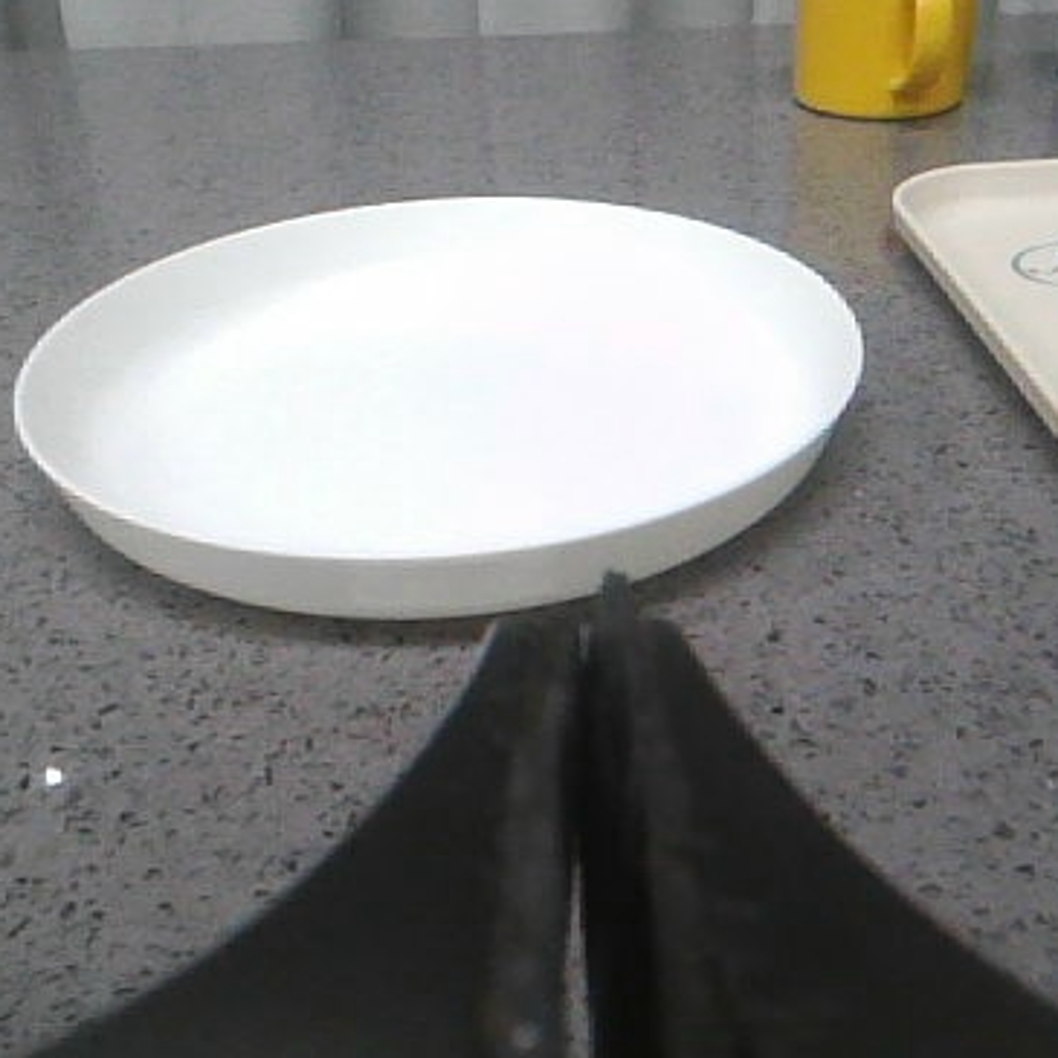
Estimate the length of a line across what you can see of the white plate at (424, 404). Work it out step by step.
Physical size ≈ 17.0 cm
Edges: (19, 430), (852, 386)
Apparent size = sqrt((852 - 19)^2 + (430 - 386)^2) = 834 px
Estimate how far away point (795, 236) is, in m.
0.436
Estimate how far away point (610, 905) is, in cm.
9.5
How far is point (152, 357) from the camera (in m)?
0.349
